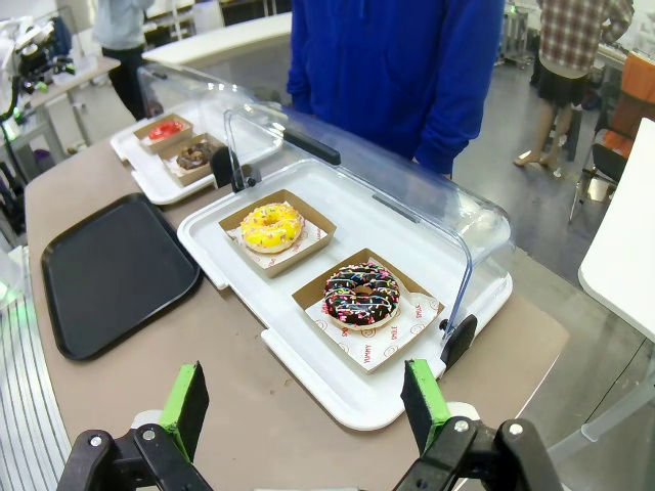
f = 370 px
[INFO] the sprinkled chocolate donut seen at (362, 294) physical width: 90 millimetres
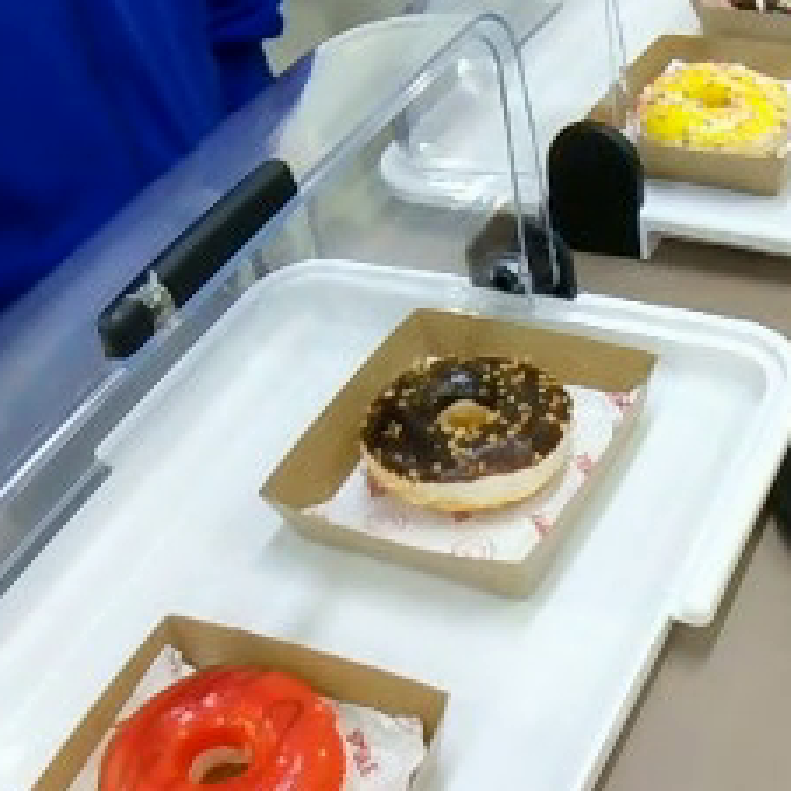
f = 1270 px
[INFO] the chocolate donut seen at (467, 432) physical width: 92 millimetres
